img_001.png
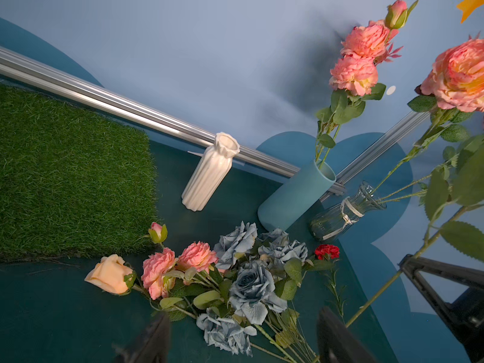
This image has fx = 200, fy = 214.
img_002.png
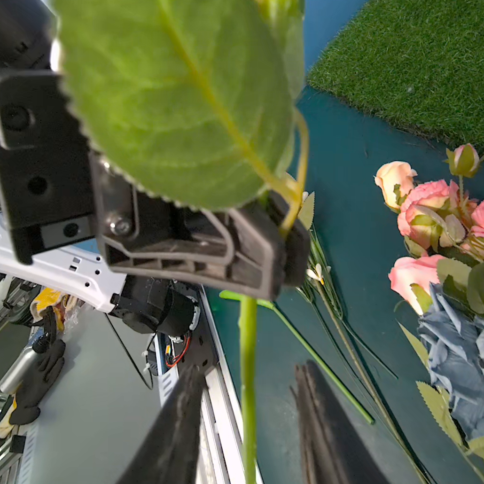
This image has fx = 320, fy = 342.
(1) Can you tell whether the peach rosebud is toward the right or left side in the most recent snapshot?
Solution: Right.
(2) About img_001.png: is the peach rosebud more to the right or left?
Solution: Left.
